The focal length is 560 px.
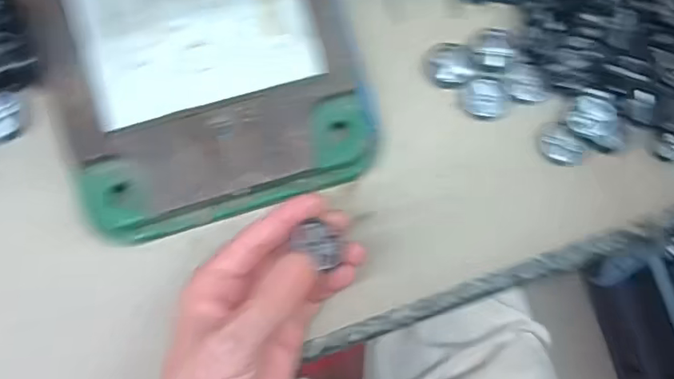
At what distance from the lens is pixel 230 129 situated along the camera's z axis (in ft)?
0.937

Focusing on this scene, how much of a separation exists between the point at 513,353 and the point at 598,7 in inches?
11.82

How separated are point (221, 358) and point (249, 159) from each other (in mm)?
98

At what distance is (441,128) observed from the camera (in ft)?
1.114

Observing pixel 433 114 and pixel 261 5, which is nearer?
pixel 261 5

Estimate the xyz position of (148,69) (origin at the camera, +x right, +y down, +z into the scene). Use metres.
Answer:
(-0.092, -0.059, 0.275)

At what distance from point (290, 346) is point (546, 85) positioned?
214mm

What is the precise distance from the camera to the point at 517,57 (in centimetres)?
33.5

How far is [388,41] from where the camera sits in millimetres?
341

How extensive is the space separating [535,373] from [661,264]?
490 millimetres

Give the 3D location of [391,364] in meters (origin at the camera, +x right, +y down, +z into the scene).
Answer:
(0.052, 0.163, 0.524)

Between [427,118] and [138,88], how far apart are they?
0.544 feet

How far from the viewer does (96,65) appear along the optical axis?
0.894 ft

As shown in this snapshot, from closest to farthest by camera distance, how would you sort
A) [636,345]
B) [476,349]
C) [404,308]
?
[404,308] < [476,349] < [636,345]

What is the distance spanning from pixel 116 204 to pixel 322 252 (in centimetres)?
11.3

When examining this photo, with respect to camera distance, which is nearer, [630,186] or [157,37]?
[157,37]

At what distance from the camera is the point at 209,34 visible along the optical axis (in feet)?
0.921

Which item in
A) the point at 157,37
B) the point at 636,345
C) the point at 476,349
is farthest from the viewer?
the point at 636,345

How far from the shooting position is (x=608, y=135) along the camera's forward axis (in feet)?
1.085

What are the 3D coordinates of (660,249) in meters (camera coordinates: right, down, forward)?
(0.497, 0.091, 0.833)

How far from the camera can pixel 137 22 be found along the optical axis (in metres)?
0.277

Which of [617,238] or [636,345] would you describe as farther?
[636,345]

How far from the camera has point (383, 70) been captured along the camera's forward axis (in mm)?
338
